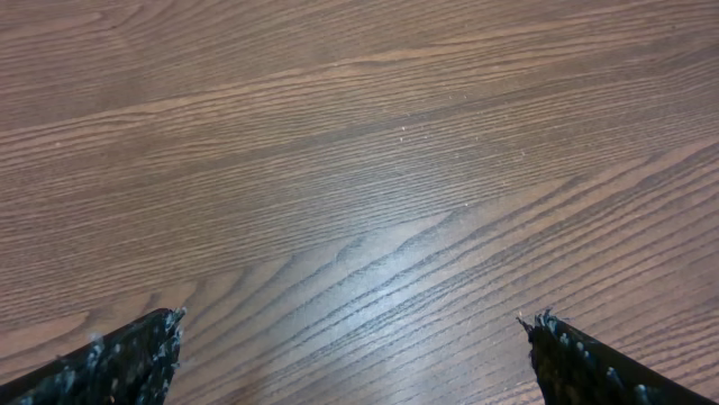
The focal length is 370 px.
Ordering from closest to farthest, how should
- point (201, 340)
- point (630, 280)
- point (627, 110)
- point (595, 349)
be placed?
point (595, 349), point (201, 340), point (630, 280), point (627, 110)

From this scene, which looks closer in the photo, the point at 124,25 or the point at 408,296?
the point at 408,296

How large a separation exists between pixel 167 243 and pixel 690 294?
0.367 m

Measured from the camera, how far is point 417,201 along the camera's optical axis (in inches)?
10.76

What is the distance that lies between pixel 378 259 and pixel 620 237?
0.594 feet

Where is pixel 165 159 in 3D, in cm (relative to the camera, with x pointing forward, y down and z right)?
(28.1, -3.4, -15.1)

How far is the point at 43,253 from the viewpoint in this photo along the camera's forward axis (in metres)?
0.248

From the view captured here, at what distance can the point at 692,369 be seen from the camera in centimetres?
23.3

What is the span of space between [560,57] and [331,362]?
0.329 meters

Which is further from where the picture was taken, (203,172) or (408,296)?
(203,172)

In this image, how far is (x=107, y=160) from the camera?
0.914 ft

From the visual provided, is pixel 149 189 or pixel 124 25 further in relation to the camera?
pixel 124 25

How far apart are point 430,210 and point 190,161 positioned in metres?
0.187

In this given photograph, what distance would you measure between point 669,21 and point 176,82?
47.4 cm

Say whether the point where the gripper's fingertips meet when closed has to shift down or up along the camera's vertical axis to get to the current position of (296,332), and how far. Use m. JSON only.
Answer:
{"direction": "down", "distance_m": 0.049}

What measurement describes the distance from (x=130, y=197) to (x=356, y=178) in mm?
167

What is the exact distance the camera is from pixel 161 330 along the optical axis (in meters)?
0.089

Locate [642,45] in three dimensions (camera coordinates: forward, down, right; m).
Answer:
(0.347, -0.152, 0.270)

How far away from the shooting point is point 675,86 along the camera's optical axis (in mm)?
327

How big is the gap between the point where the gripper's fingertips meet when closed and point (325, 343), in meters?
0.149

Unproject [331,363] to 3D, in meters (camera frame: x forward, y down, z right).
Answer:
(0.227, 0.100, -0.018)

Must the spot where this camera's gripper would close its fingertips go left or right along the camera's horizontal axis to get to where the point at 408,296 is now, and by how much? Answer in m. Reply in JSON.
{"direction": "right", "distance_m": 0.033}

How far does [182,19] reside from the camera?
0.341 m

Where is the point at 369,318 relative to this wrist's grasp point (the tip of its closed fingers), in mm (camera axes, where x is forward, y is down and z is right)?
(143, 42, 6)

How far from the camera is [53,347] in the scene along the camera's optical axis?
0.739 ft

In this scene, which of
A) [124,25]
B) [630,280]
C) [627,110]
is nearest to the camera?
[630,280]

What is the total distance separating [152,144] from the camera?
0.285 meters
